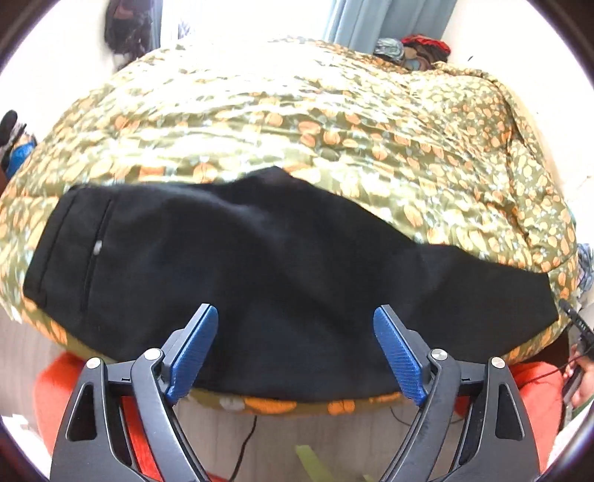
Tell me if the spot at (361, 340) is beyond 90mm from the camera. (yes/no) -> yes
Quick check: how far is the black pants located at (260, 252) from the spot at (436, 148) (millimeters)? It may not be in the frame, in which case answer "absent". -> approx. 546mm
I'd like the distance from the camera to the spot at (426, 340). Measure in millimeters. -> approx. 214mm
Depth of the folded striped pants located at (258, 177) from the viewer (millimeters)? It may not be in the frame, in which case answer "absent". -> absent
